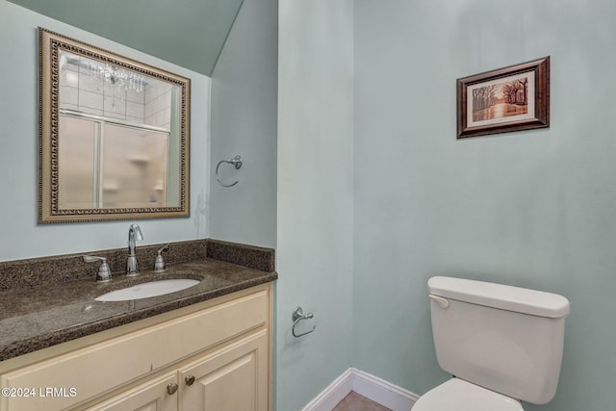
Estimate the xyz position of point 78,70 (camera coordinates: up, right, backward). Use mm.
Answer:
(573, -976, -1186)

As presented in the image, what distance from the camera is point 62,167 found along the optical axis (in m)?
1.14

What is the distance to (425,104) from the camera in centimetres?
152

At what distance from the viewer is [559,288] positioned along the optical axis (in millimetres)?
1190

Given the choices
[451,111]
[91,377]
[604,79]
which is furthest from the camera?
[451,111]

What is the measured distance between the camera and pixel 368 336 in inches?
68.9

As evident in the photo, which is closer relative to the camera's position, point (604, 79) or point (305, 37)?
point (604, 79)

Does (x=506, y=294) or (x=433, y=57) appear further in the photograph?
(x=433, y=57)

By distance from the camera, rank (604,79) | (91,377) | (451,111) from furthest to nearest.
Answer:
1. (451,111)
2. (604,79)
3. (91,377)

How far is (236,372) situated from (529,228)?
1.42 m

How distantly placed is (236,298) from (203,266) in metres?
0.37

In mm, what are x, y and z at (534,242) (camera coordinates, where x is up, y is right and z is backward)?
(-163, 1008, -1239)

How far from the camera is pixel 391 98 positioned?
1641 mm

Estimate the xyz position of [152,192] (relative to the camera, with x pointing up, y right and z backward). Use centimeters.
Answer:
(7, -80, -144)

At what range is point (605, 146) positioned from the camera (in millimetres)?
1102

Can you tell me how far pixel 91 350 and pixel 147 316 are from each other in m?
0.15

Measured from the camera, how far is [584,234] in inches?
45.1

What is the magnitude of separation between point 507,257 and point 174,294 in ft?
4.71

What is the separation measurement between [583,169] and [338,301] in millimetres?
1321

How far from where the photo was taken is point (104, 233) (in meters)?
1.27

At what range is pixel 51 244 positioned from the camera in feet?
3.72

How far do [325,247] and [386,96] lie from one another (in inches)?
38.0

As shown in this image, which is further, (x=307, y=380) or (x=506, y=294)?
(x=307, y=380)
